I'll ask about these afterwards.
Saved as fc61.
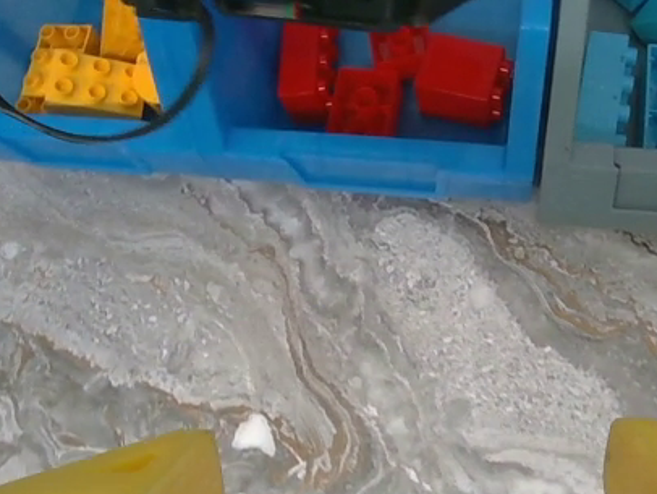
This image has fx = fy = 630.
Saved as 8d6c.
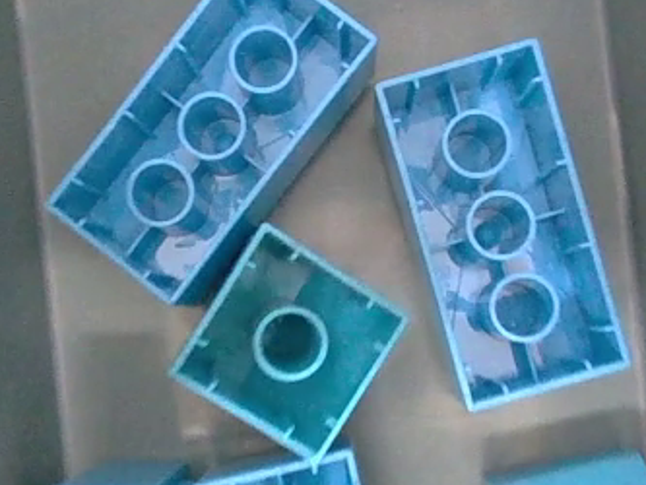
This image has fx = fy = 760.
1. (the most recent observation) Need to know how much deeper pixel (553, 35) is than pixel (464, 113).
The front-to-back separation from pixel (464, 113) back to pixel (553, 35) is 1.0 inches.
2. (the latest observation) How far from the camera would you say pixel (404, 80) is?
The camera's distance to pixel (404, 80) comes out to 5.7 inches.
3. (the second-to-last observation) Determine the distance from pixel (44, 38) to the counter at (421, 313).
The direct distance between pixel (44, 38) and the counter at (421, 313) works out to 10.7 inches.
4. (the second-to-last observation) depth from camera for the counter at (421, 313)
The counter at (421, 313) appears at a camera distance of 12.2 inches.
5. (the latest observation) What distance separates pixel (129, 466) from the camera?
The z-distance from the camera to pixel (129, 466) is 6.1 inches.
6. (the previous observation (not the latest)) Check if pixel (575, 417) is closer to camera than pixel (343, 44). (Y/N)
Y
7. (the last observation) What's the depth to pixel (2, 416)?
Pixel (2, 416) lies at roughly 5.4 inches from the camera.
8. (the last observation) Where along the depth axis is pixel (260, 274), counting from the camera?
The camera sees pixel (260, 274) at a depth of 6.0 inches.
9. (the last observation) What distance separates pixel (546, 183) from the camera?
Seen from the camera, pixel (546, 183) lies at a depth of 6.1 inches.
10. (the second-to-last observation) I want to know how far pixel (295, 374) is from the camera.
The camera is separated from pixel (295, 374) by 12.4 inches.
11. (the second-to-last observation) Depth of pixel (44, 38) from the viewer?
From where the picture was taken, pixel (44, 38) is about 15.1 inches away.
